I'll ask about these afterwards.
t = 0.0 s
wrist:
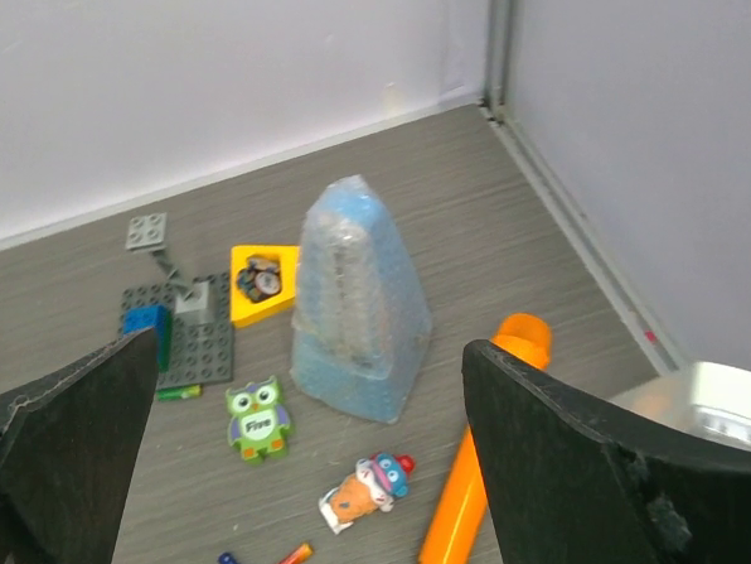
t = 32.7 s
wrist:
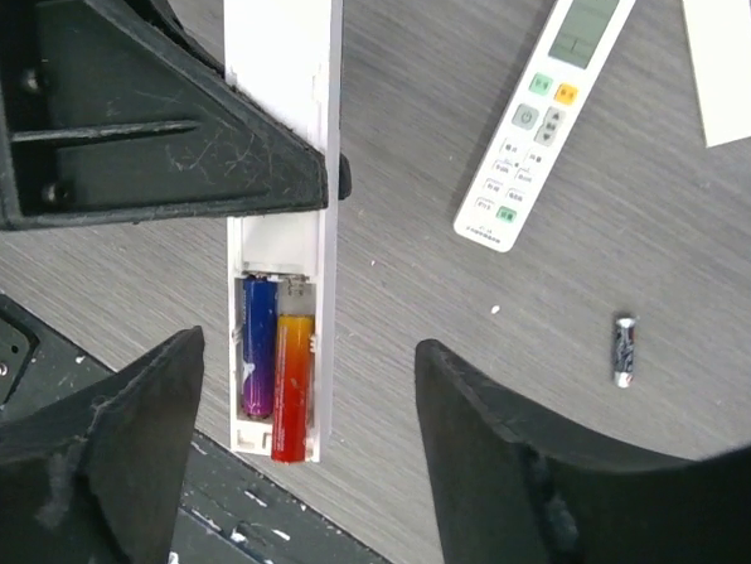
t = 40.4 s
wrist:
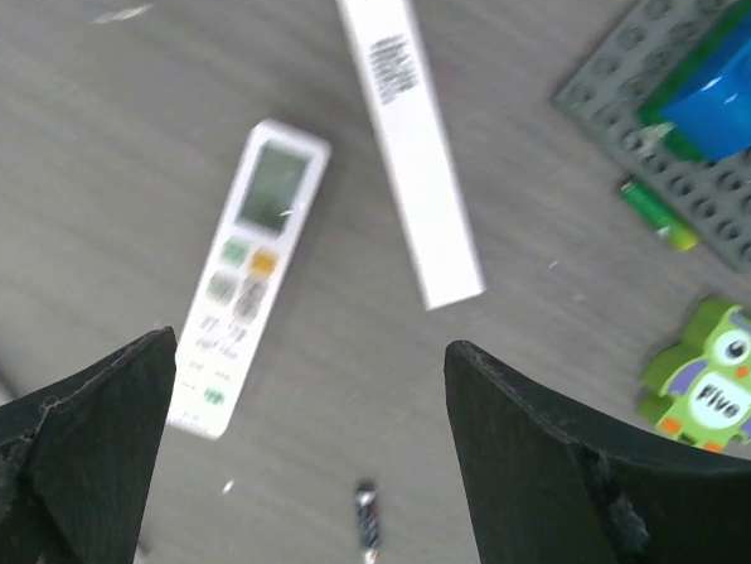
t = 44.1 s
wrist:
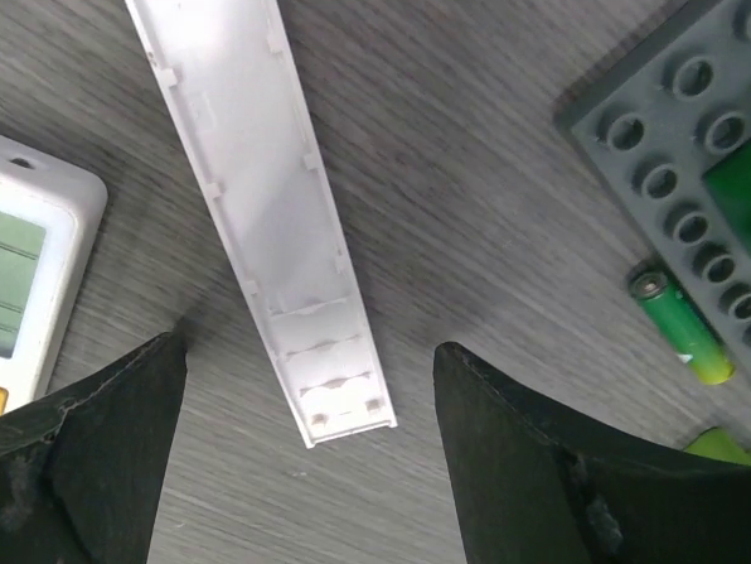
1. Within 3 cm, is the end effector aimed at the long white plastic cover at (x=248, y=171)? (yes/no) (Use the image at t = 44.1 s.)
no
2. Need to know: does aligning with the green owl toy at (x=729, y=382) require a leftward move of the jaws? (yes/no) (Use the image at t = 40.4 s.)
no
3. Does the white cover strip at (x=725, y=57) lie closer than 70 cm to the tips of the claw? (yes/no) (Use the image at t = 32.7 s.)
yes
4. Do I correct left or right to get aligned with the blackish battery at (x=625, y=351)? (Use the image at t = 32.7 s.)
I'm going with right.
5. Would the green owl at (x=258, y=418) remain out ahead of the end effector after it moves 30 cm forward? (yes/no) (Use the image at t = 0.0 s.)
no
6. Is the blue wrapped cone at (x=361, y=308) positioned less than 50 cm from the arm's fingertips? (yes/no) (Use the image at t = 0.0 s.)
yes
